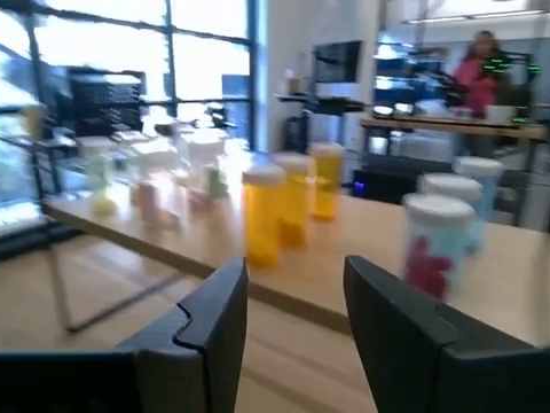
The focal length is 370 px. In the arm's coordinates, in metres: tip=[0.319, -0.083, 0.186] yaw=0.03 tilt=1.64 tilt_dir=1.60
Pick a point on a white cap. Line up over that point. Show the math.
White cap: pixel (433, 210)
Spot straight below the gripper: below the image
Gap right in the image: about 0.057 m
Gap up in the image: about 0.043 m
Image right, in the arm's axes = (cos(yaw), sin(yaw)) = (cos(0.03), sin(0.03)) = (1.000, 0.030)
Image up, in the arm's axes = (-sin(yaw), cos(yaw)) = (-0.030, 1.000)
Move = gap right * image right + gap up * image up = 0.057 * (1.000, 0.030) + 0.043 * (-0.030, 1.000) = (0.056, 0.045) m
Target = tip + move = (0.319, -0.083) + (0.056, 0.045) = (0.375, -0.038) m
Length of the move = sqrt(0.056^2 + 0.045^2) = 0.072 m
Lined up before the move (within 0.02 m)? 0.072 >= 0.02, so no
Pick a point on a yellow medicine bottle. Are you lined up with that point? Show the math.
Yellow medicine bottle: pixel (262, 178)
Spot straight below the gripper: below the image
Gap right in the image: about -0.012 m
Gap up in the image: about 0.106 m
Image right, in the arm's axes = (cos(yaw), sin(yaw)) = (cos(0.03), sin(0.03)) = (1.000, 0.030)
Image up, in the arm's axes = (-sin(yaw), cos(yaw)) = (-0.030, 1.000)
Move = gap right * image right + gap up * image up = -0.012 * (1.000, 0.030) + 0.106 * (-0.030, 1.000) = (-0.015, 0.106) m
Target = tip + move = (0.319, -0.083) + (-0.015, 0.106) = (0.304, 0.023) m
Length of the move = sqrt((-0.015)^2 + 0.106^2) = 0.107 m
Lined up (within 0.02 m)? 0.107 >= 0.02, so no
